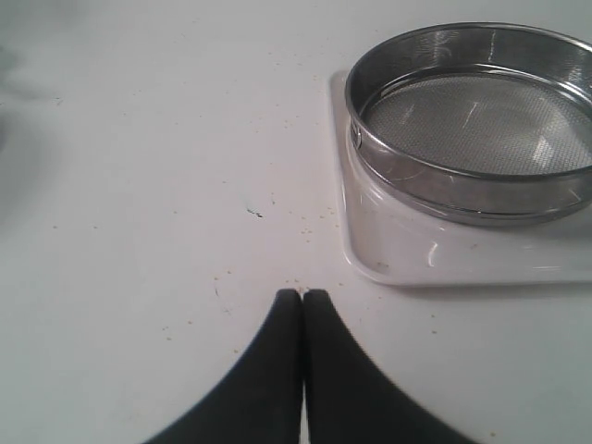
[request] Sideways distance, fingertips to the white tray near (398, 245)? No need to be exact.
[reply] 7 centimeters to the right.
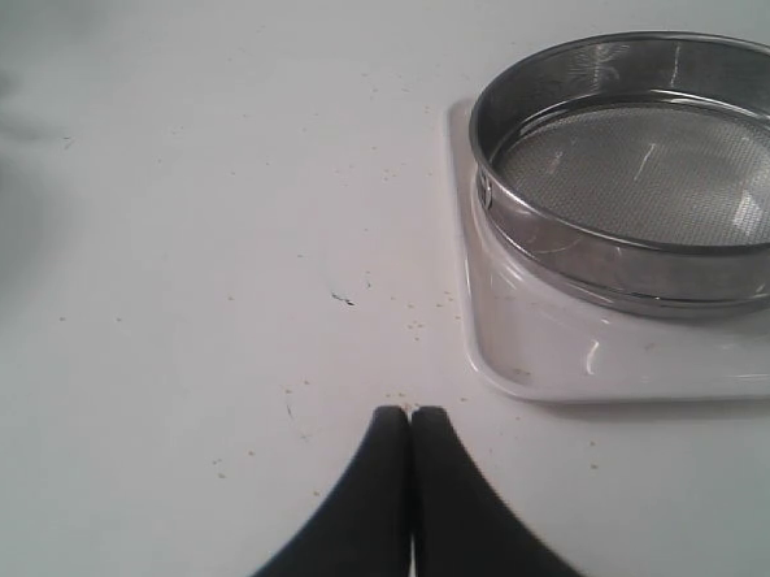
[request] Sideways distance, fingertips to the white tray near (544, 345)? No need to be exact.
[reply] 7 centimeters to the right.
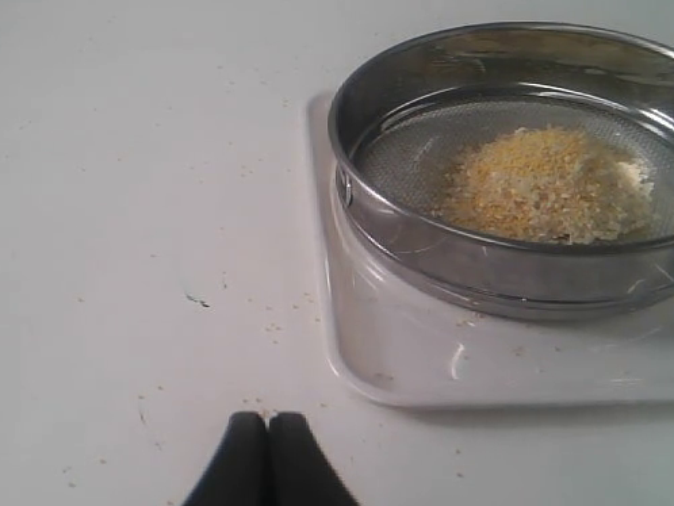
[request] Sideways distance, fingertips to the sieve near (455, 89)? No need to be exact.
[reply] 12 centimeters to the right.
